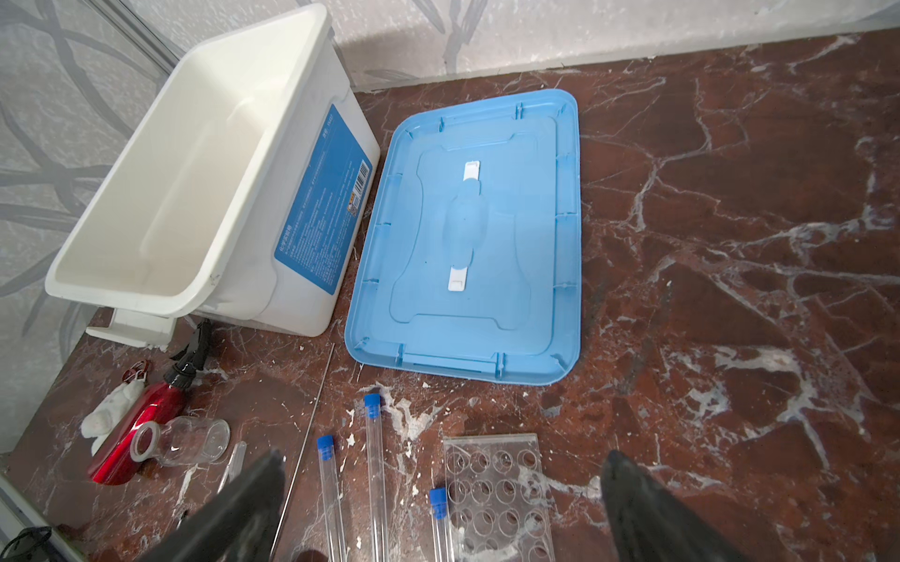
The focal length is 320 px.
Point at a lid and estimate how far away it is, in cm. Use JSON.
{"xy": [467, 303], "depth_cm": 33.6}
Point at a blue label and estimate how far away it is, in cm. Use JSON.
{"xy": [317, 232], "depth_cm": 35.0}
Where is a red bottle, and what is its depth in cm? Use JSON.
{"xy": [157, 406], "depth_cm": 39.1}
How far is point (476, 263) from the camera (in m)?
0.350
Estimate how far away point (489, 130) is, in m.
0.414
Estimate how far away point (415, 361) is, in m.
0.331
